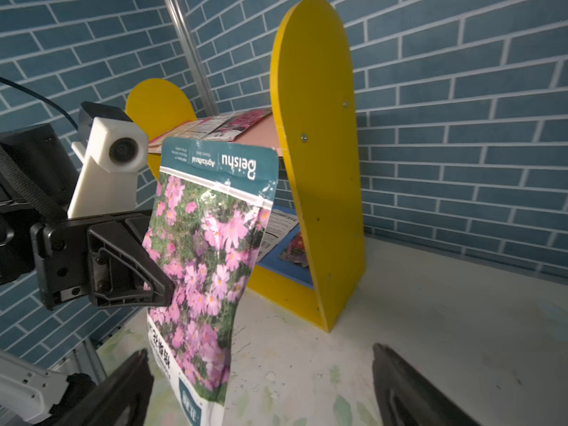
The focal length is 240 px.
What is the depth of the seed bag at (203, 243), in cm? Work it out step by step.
True size ≈ 15.7 cm
Opposite edges: (173, 390), (224, 142)
Size in pixels = √((224 − 173)² + (390 − 142)²) = 253 px
Depth = focal length × true size / size in pixels = 240 × 15.7 / 253 = 14.9 cm
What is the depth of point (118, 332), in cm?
71.9
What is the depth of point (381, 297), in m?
0.558
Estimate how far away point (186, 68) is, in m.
0.812
